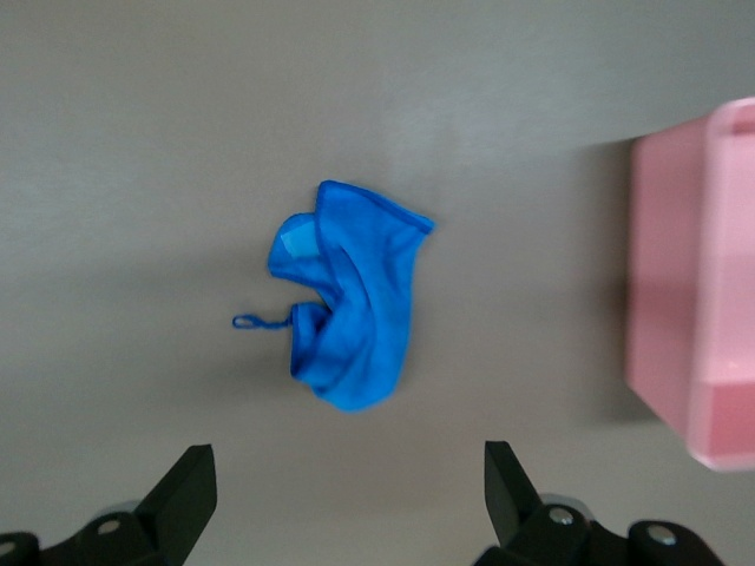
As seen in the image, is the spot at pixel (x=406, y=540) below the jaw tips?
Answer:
yes
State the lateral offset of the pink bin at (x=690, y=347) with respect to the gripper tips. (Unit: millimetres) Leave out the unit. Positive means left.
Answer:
-226
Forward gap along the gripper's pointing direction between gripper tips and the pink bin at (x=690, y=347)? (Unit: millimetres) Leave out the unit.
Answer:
146
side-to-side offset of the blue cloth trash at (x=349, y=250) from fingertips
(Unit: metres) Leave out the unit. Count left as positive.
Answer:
+0.010
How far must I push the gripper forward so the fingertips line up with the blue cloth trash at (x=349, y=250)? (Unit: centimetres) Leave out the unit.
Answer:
18.7
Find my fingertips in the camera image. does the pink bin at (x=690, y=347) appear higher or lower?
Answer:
higher
